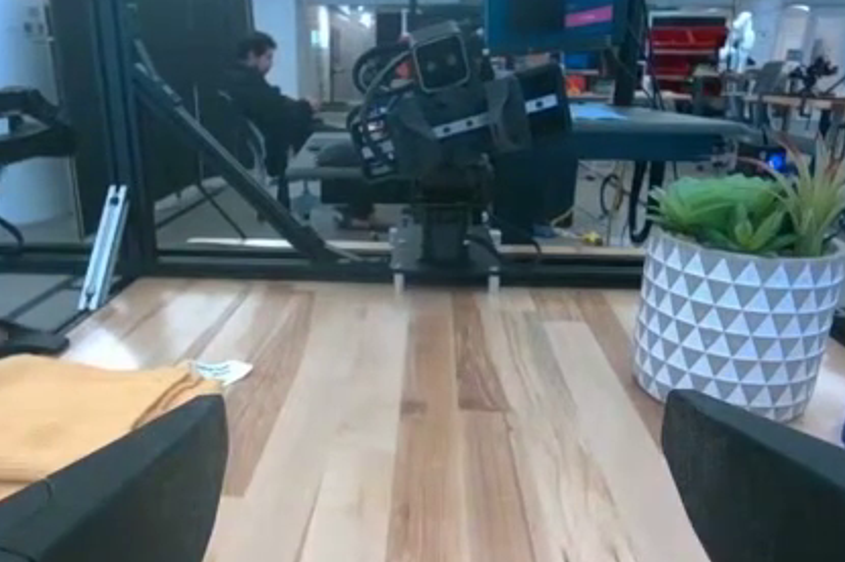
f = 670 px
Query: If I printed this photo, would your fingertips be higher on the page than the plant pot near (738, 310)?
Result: No.
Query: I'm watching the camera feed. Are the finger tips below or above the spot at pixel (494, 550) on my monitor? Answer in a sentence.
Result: The finger tips appear above the spot at pixel (494, 550) in the image.
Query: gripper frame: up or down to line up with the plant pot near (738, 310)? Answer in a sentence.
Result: In the tool frame, pointing straight at the plant pot near (738, 310) requires the gripper to move down.
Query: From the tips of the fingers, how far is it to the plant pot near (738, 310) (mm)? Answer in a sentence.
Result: The plant pot near (738, 310) lies roughly 400 millimetres from the fingertips.
